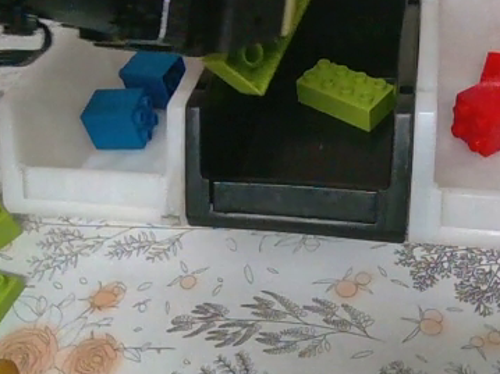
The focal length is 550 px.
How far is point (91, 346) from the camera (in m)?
0.289
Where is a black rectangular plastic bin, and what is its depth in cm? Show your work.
Pixel: (294, 205)
Opposite edges: (190, 97), (413, 110)
Apparent size = √((413 - 190)² + (110 - 97)²) = 223 px
True size ≈ 11.9 cm
Distance from the camera = focal length × true size / apparent size = 550 × 11.9 / 223 = 29.3 cm
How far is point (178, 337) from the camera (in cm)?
28.7
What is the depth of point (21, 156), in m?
0.330
